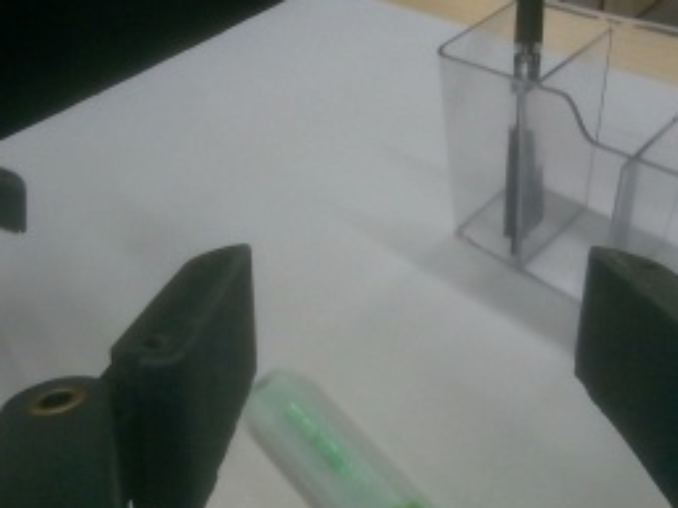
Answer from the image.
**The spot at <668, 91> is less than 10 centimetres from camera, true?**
no

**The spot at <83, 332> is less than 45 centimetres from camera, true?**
yes

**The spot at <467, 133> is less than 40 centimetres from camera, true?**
yes

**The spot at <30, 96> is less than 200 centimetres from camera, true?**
yes

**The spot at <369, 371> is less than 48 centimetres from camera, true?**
yes

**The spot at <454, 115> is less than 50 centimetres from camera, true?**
yes

